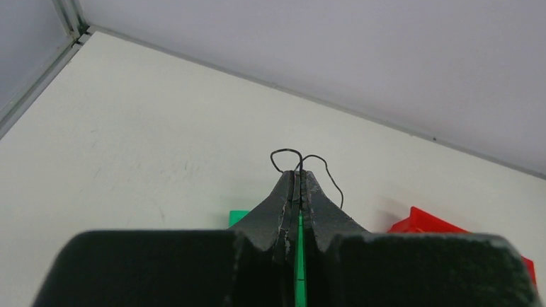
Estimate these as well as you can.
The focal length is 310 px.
How far is the two-part red bin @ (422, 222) from the end effector fingertips?
43.4 centimeters

